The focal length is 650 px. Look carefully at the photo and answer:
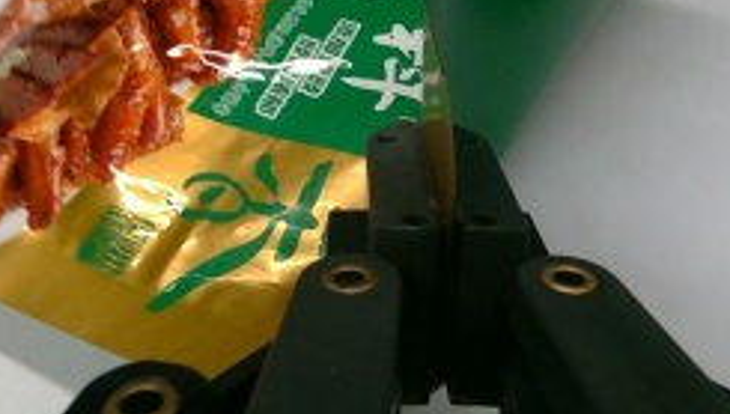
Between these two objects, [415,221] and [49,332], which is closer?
[415,221]

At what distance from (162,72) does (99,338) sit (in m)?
0.069

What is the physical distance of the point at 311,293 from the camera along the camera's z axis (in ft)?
0.237

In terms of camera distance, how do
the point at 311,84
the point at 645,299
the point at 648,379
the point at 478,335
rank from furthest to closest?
1. the point at 311,84
2. the point at 645,299
3. the point at 478,335
4. the point at 648,379

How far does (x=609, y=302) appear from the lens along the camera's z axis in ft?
0.227

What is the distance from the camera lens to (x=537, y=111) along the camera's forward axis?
0.172 m

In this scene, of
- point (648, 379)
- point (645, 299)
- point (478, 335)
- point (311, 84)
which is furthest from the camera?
point (311, 84)

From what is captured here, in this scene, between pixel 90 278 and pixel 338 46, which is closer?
pixel 90 278

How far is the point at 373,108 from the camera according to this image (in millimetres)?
164

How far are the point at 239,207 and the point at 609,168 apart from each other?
9.1cm

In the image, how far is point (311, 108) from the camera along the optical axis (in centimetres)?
16.5

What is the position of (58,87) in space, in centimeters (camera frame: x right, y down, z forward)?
(-7.6, -3.0, 15.8)

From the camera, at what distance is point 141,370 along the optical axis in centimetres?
6.3

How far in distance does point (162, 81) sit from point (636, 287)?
12.6 centimetres

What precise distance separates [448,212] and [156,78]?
0.360ft

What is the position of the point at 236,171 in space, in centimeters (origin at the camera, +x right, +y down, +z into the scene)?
(-3.1, -0.9, 15.7)

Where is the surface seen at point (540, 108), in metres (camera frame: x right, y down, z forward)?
(0.047, -0.027, 0.172)

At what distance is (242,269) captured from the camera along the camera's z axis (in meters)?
0.142

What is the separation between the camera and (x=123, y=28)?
0.168m

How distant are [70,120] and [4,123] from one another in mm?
15

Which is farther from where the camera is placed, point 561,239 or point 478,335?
point 561,239

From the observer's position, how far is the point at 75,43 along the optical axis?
0.165 metres
